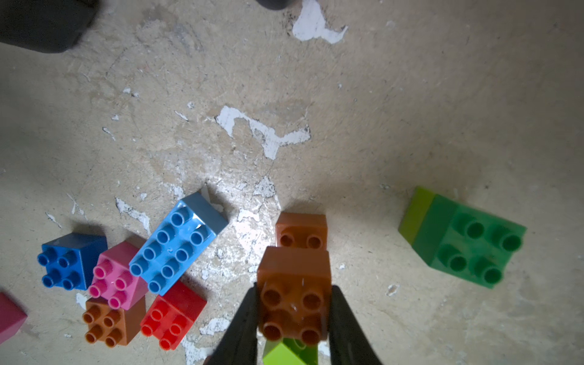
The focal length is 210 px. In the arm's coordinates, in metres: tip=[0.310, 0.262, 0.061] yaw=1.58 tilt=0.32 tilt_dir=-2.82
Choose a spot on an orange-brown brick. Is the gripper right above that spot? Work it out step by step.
Orange-brown brick: at (293, 272)
Going straight down, the gripper lands at: (292, 298)
Error right in the image ≈ 0.001 m
Error up in the image ≈ 0.016 m
Image right, in the arm's axes = (cos(yaw), sin(yaw)) = (cos(1.58), sin(1.58)) = (-0.009, 1.000)
Image up, in the arm's axes = (-sin(yaw), cos(yaw)) = (-1.000, -0.009)
Move = error right × image right + error up × image up = 0.001 × (-0.009, 1.000) + 0.016 × (-1.000, -0.009) = (-0.016, 0.001) m
New position = tip + move = (0.310, 0.262) + (-0.016, 0.001) = (0.294, 0.263) m
Length of the move = √((-0.016)² + 0.001²) = 0.016 m
Lined up (within 0.02 m)? 0.016 < 0.02, so yes
